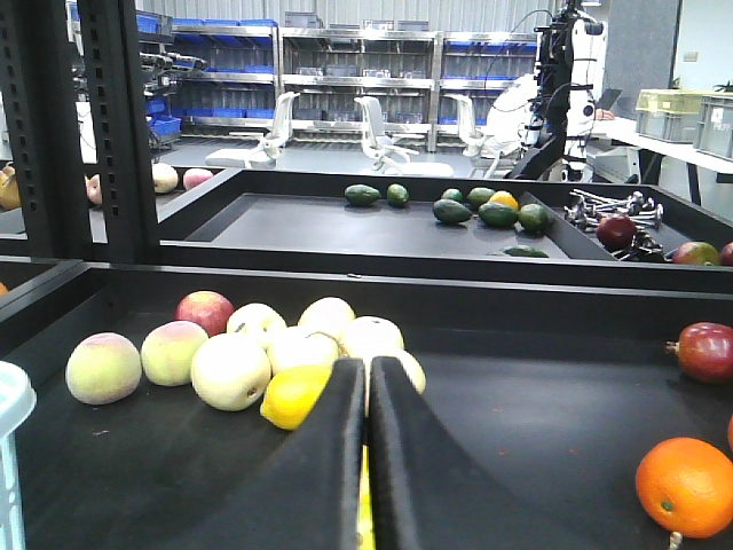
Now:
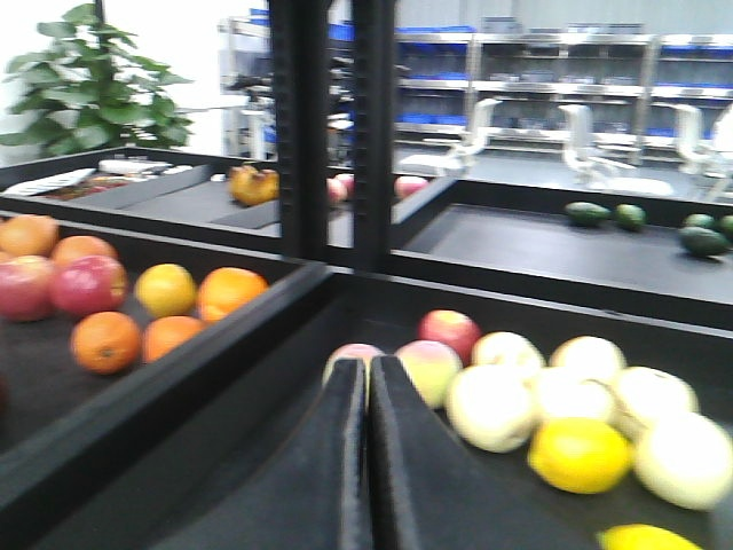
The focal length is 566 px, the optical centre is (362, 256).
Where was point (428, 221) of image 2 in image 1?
[211, 212]
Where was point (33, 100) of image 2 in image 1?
out of view
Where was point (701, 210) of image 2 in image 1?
[455, 185]
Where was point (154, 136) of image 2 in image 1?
out of view
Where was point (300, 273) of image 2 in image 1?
[49, 272]
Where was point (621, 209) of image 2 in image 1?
[390, 188]
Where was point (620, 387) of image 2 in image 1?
[344, 335]
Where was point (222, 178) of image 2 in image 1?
out of view
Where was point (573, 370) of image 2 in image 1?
[306, 328]
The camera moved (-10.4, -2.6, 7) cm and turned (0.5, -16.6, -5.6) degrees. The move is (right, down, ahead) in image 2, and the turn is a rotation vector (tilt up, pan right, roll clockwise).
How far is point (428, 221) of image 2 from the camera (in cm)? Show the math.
Match in image 1: (211, 212)
Lens distortion: small
Corrected for the turn = (211, 212) rotated by (-0.5, 16.6, 5.6) degrees = (383, 212)
Parallax in x = 383 - 428 = -45 px
Pixels from centre = 383 - 362 = 21 px
Depth = (focal length * move right - pixels from centre * move ahead) / parallax = (566 * (-10.4) - 21 * 7) / (-45) = (-5886.4 - 147) / (-45) = -6033.4 / (-45) = 134.1 cm
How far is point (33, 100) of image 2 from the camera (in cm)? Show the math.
Match in image 1: out of view, so can't triangulate
Estimated depth ≈ 274.6 cm
